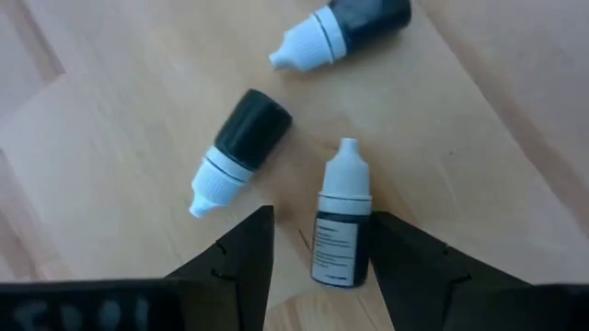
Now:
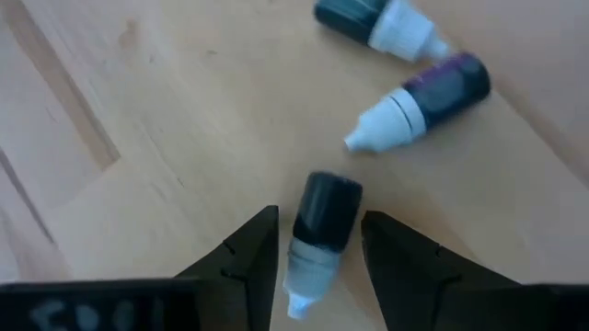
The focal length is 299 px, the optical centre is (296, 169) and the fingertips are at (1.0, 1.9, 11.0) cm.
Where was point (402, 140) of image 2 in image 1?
[324, 58]
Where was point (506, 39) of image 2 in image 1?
out of view
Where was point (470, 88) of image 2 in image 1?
[391, 5]
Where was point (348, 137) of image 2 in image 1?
[273, 53]
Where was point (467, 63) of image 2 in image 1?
out of view
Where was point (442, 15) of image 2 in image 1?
out of view
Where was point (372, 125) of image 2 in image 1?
[297, 41]
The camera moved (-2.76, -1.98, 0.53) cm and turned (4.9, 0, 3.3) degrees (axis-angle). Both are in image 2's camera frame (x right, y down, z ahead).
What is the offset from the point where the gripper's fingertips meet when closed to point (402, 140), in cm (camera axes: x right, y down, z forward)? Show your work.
Same point in image 1: (324, 58)
Lens distortion: small
Corrected for the turn = (324, 58) rotated by (-4.9, 0, -3.3) degrees = (318, 85)
Shift in x = 318 - 402 = -84 px
Pixels from centre = 318 - 296 = 22 px
Depth = (focal length * move right - pixels from centre * move ahead) / shift = (299 * (-2.76) - 22 * 0.53) / (-84) = (-825.24 - 11.66) / (-84) = -836.9 / (-84) = 10.0 cm
Right of the camera = (x - centre x) * depth / focal length = (402 - 296) * 10.0 / 299 = 3.5 cm
Down from the camera = (y - centre y) * depth / focal length = (140 - 169) * 10.0 / 299 = -1.0 cm
From the fingertips = (right, down, depth) - fingertips = (3.5, -1.0, 10.0) - (1.0, 1.9, 11.0) = (2.5, -2.9, -1.0) cm
Is that point where the fingertips would close? no
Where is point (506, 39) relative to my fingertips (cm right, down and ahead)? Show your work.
Same point in image 1: out of view, so can't triangulate
Depth by eye: about 10.8 cm
Right of the camera = (x - centre x) * depth / focal length = (506 - 296) * 10.8 / 299 = 7.6 cm
Down from the camera = (y - centre y) * depth / focal length = (39 - 169) * 10.8 / 299 = -4.7 cm
From the fingertips = (right, down, depth) - fingertips = (7.6, -4.7, 10.8) - (1.0, 1.9, 11.0) = (6.6, -6.6, -0.2) cm
Is that point where the fingertips would close? no
